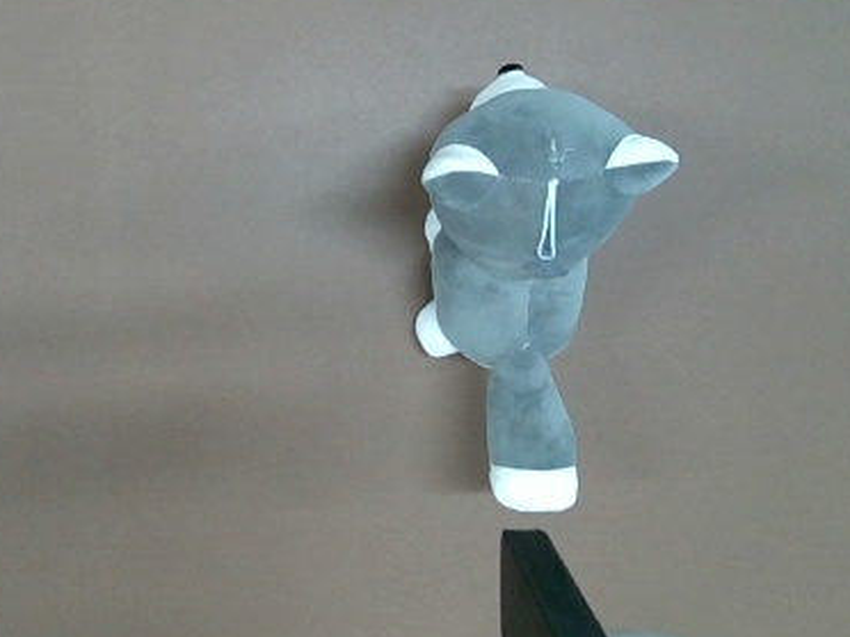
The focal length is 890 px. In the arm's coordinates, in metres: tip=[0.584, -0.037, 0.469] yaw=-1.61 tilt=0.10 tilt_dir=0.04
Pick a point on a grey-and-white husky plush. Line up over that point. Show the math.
Grey-and-white husky plush: at (535, 174)
Going straight down, the gripper lands at: (285, 296)
Error right in the image ≈ 0.140 m
Error up in the image ≈ 0.080 m
Image right, in the arm's axes = (cos(yaw), sin(yaw)) = (cos(-1.61), sin(-1.61)) = (-0.039, -0.999)
Image up, in the arm's axes = (-sin(yaw), cos(yaw)) = (0.999, -0.039)
Move = error right · image right + error up · image up = 0.140 · (-0.039, -0.999) + 0.080 · (0.999, -0.039) = (0.074, -0.143) m
New position = tip + move = (0.584, -0.037) + (0.074, -0.143) = (0.658, -0.180) m
Length of the move = √(0.074² + (-0.143)²) = 0.161 m
Lined up to begin with (within 0.02 m)? 0.161 ≥ 0.02, so no
